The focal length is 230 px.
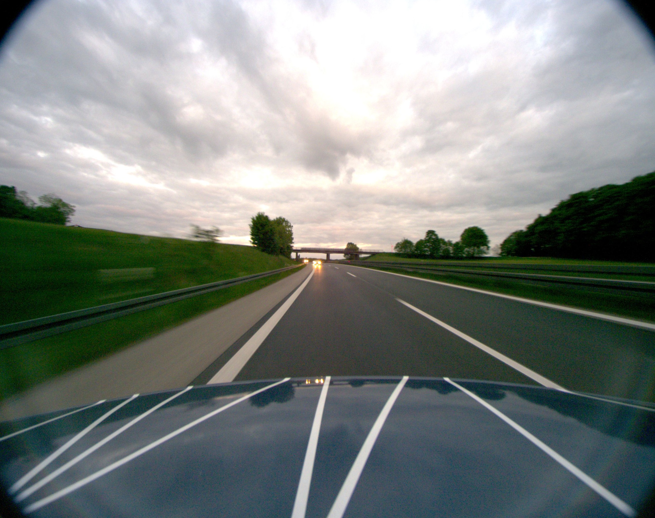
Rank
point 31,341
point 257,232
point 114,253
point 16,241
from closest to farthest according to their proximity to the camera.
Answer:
point 31,341, point 16,241, point 114,253, point 257,232

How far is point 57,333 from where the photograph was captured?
3.52m

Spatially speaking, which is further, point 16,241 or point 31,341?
point 16,241

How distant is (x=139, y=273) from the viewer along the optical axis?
9850mm

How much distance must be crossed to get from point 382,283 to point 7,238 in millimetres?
15933

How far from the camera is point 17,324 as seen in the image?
5.04 meters

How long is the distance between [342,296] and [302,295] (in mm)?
1876

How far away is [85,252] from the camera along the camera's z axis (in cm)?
945

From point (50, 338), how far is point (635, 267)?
355ft

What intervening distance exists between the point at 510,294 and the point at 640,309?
354 centimetres

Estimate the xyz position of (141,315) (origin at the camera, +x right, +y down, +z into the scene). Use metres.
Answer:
(-4.09, 1.18, 5.03)

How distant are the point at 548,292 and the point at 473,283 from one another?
4.96 m

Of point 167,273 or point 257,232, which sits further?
point 257,232

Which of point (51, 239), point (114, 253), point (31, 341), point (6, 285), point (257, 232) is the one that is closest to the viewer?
point (31, 341)

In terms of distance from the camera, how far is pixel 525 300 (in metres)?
8.33

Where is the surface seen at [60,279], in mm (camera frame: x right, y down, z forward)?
(-8034, 543, 6882)

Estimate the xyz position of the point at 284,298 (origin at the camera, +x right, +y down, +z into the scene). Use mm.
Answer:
(-1970, 1600, 10130)

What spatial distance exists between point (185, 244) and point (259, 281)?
8.12 m

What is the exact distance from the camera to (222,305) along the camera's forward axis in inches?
328

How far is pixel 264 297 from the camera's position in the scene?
406 inches

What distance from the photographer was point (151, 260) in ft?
38.4

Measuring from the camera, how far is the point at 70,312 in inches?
215

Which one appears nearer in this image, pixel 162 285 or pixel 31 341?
pixel 31 341
